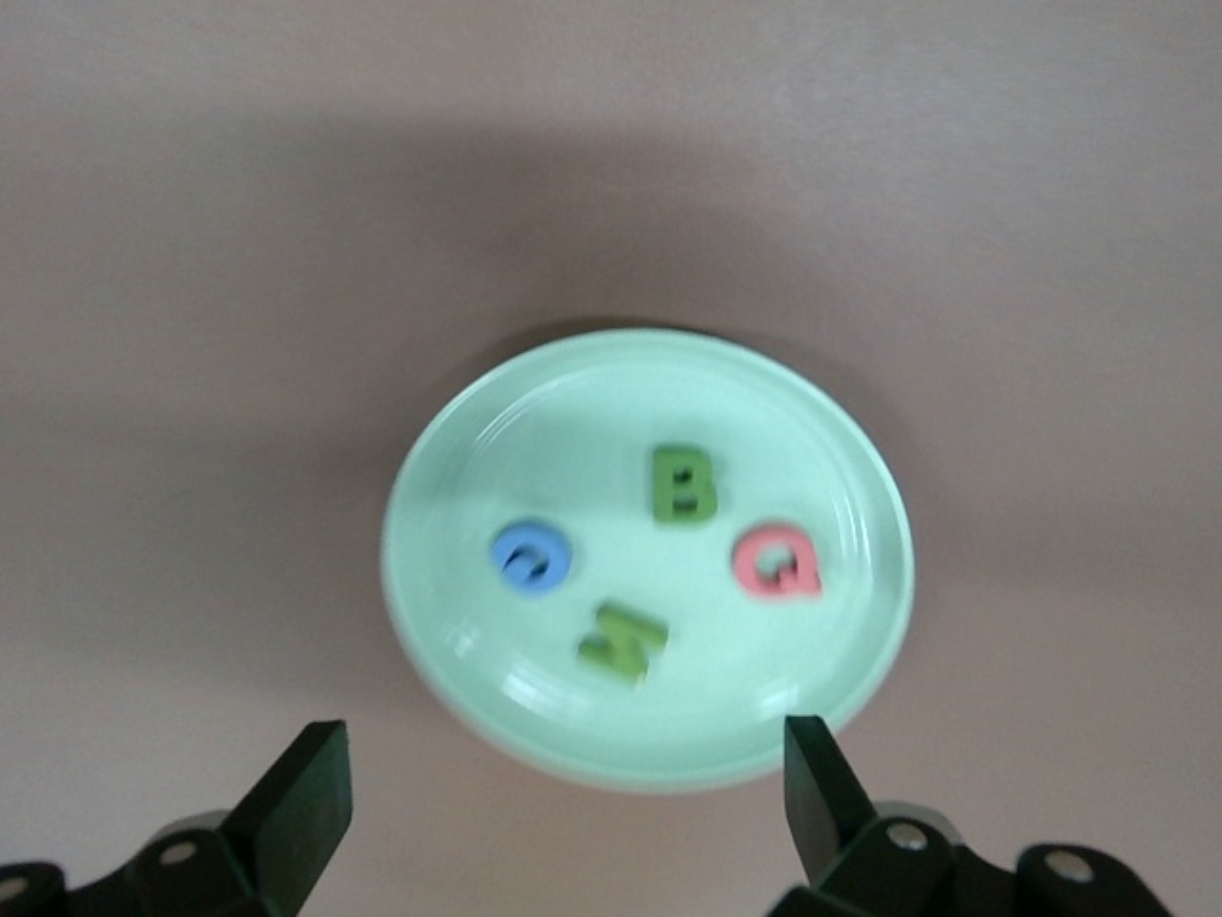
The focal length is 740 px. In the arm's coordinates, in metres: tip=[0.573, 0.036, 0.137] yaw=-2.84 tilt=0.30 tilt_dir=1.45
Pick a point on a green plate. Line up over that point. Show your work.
Green plate: at (480, 459)
Spot straight below the gripper: (626, 484)
Offset right in the image ≈ -0.057 m
Offset up in the image ≈ 0.010 m
Image right, in the arm's axes = (cos(yaw), sin(yaw)) = (cos(-2.84), sin(-2.84)) = (-0.955, -0.297)
Image up, in the arm's axes = (-sin(yaw), cos(yaw)) = (0.297, -0.955)
Move = offset right · image right + offset up · image up = -0.057 · (-0.955, -0.297) + 0.010 · (0.297, -0.955) = (0.057, 0.007) m
New position = tip + move = (0.573, 0.036) + (0.057, 0.007) = (0.630, 0.043) m
Length of the move = √(0.057² + 0.007²) = 0.057 m
Lined up to begin with (within 0.02 m)? 0.057 ≥ 0.02, so no
